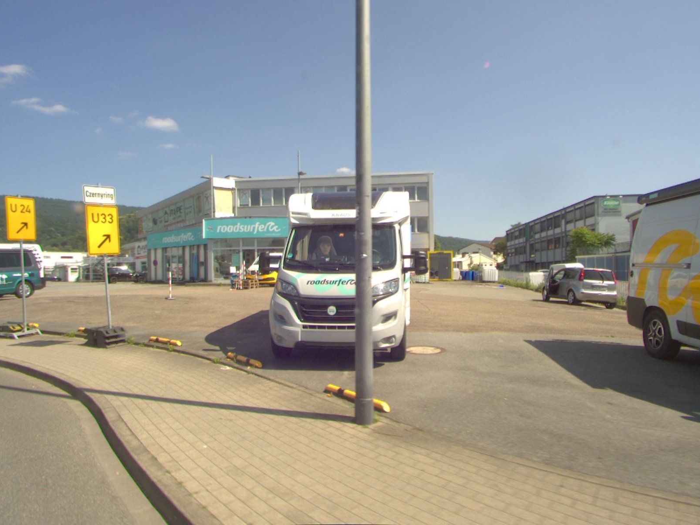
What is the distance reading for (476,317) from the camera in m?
11.9

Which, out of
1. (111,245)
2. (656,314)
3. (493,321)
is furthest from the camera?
(493,321)

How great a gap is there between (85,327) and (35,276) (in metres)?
10.9

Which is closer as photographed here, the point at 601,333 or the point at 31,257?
the point at 601,333

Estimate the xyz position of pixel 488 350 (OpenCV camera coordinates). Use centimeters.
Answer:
(229, 140, 713)

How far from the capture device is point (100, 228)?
26.5 feet

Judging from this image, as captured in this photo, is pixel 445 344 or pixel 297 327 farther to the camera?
pixel 445 344

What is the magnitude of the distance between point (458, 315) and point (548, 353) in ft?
16.9

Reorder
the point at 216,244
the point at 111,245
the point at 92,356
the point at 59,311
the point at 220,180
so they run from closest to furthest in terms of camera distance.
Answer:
the point at 92,356 < the point at 111,245 < the point at 59,311 < the point at 216,244 < the point at 220,180

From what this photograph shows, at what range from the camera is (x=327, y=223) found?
7.10 m

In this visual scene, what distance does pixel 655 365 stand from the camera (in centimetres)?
635

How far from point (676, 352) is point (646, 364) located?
49 cm

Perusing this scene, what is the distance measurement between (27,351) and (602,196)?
6315 centimetres

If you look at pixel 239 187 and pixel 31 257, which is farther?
pixel 239 187

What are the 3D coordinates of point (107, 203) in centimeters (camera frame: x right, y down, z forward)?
(-464, -108, 817)

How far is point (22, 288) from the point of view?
55.8ft

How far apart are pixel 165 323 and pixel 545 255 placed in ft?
250

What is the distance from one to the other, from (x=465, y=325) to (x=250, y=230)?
22.5 metres

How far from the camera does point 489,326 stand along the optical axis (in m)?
10.0

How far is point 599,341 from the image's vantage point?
831 cm

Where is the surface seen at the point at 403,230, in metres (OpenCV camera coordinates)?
(0.97, -0.56, 7.79)

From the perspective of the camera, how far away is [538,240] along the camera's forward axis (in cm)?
7904

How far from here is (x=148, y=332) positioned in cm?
927
